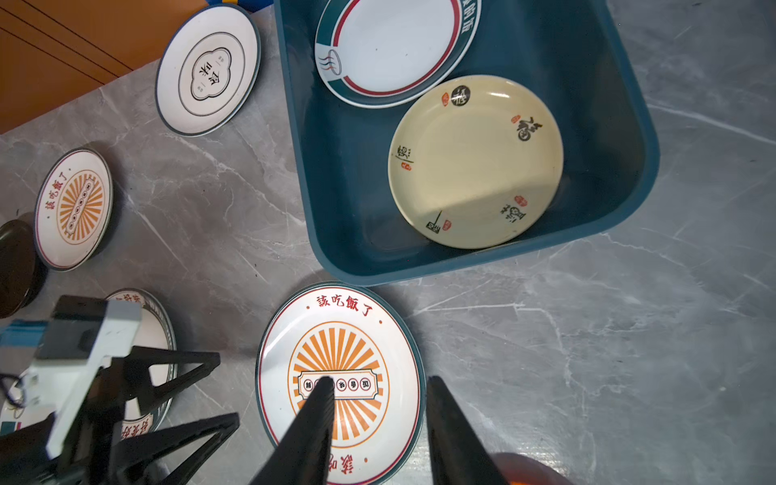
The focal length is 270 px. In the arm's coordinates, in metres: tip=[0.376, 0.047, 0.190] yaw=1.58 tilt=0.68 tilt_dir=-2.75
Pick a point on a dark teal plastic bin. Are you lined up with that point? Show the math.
Dark teal plastic bin: at (548, 44)
Where the gripper would land, going straight down: (433, 322)
Offset right in the image ≈ 0.109 m
Offset up in the image ≈ 0.234 m
Image right, in the arm's axes = (cos(yaw), sin(yaw)) = (cos(1.58), sin(1.58)) = (-0.009, 1.000)
Image up, in the arm's axes = (-sin(yaw), cos(yaw)) = (-1.000, -0.009)
Move = offset right × image right + offset up × image up = 0.109 × (-0.009, 1.000) + 0.234 × (-1.000, -0.009) = (-0.235, 0.107) m
Goal = tip + move = (0.376, 0.047) + (-0.235, 0.107) = (0.141, 0.154) m
Distance to move = √((-0.235)² + 0.107²) = 0.258 m
Lined up (within 0.02 m)? 0.258 ≥ 0.02, so no
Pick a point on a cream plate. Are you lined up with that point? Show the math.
Cream plate: at (475, 159)
Where the gripper would land, going straight down: (433, 322)
Offset right in the image ≈ 0.044 m
Offset up in the image ≈ 0.147 m
Image right, in the arm's axes = (cos(yaw), sin(yaw)) = (cos(1.58), sin(1.58)) = (-0.009, 1.000)
Image up, in the arm's axes = (-sin(yaw), cos(yaw)) = (-1.000, -0.009)
Move = offset right × image right + offset up × image up = 0.044 × (-0.009, 1.000) + 0.147 × (-1.000, -0.009) = (-0.147, 0.043) m
Goal = tip + move = (0.376, 0.047) + (-0.147, 0.043) = (0.229, 0.090) m
Distance to move = √((-0.147)² + 0.043²) = 0.153 m
Lined up (within 0.02 m)? 0.153 ≥ 0.02, so no
